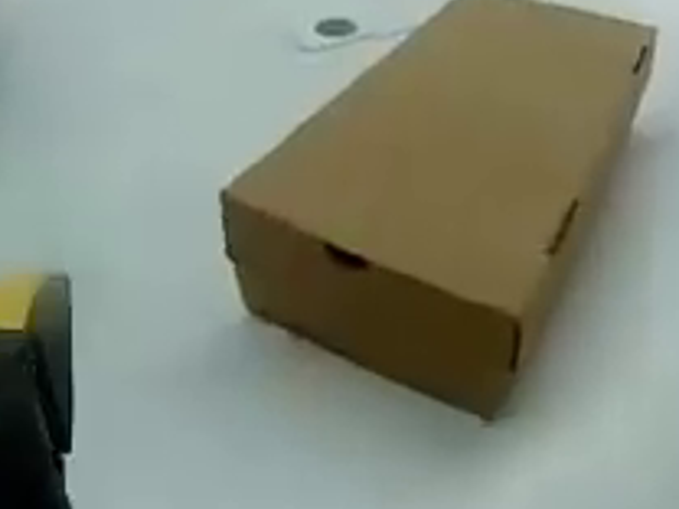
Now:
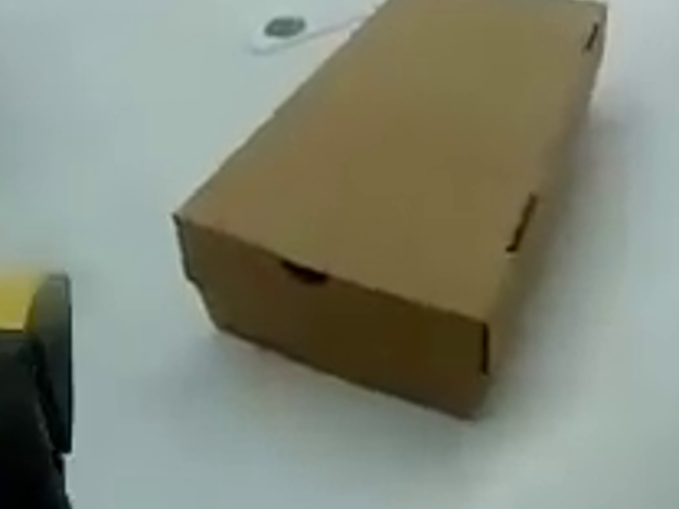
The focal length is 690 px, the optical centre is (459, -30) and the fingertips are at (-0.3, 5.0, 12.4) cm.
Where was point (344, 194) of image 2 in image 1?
[391, 186]
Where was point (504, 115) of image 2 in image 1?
[550, 126]
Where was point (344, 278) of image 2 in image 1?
[385, 266]
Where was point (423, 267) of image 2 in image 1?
[463, 261]
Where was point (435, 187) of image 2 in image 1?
[480, 187]
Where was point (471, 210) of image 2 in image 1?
[514, 211]
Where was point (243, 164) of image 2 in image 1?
[291, 152]
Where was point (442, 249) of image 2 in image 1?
[482, 245]
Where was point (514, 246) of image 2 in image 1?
[553, 248]
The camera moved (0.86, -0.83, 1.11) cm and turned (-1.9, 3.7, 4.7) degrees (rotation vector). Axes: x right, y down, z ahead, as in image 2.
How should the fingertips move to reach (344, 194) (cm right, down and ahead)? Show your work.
Same point in image 1: (391, 186)
Lens distortion: small
Without the rotation = (391, 186) rotated by (1.9, -3.7, -4.7) degrees = (364, 169)
Parallax in y = 169 - 194 = -25 px
Pixels from centre = 169 - (-30) = 199 px
Depth = (focal length * move down - pixels from centre * move ahead) / parallax = (690 * (-0.83) - 199 * 1.11) / (-25) = (-572.7 - 220.89) / (-25) = -793.59 / (-25) = 31.7 cm
Right of the camera ~ -5.6 cm
Down from the camera ~ 10.8 cm
From the fingertips = (right, down, depth) - fingertips = (-5.6, 10.8, 31.7) - (-0.3, 5.0, 12.4) = (-5.3, 5.8, 19.3) cm
Between the fingers? no
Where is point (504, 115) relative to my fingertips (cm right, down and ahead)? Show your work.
Same point in image 1: (550, 126)
Lens distortion: too large to triangulate
Depth by eye ~ 37.1 cm
Right of the camera = (x - centre x) * depth / focal length = (504 - 459) * 37.1 / 690 = 2.4 cm
Down from the camera = (y - centre y) * depth / focal length = (115 - (-30)) * 37.1 / 690 = 7.8 cm
From the fingertips = (right, down, depth) - fingertips = (2.4, 7.8, 37.1) - (-0.3, 5.0, 12.4) = (2.7, 2.8, 24.7) cm
Between the fingers? no
